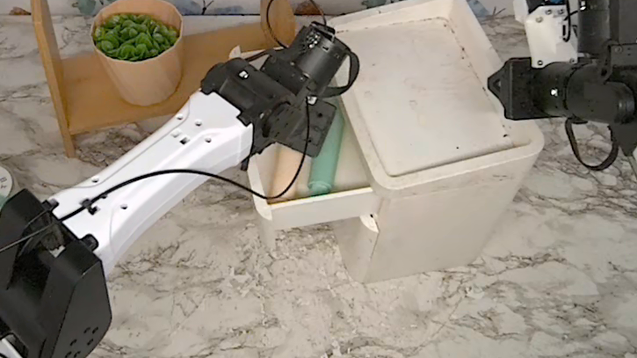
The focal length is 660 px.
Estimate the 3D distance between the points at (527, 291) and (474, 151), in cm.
28.9
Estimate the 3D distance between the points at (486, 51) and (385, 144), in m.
0.184
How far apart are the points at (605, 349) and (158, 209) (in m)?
0.677
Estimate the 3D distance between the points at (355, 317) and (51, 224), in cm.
53.0
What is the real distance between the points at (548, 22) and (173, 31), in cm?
51.0
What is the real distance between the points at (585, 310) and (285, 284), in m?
0.408
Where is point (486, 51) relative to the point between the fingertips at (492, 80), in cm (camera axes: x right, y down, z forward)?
-0.2, -3.6, 1.6
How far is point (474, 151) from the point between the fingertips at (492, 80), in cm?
10.4
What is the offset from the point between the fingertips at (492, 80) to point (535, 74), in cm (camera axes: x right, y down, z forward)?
0.5, -0.4, -10.9
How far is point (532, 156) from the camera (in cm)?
73.3
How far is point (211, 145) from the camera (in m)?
0.558
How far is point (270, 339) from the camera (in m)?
0.875
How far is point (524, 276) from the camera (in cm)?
93.0
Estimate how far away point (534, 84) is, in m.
0.697
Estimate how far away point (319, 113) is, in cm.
76.7
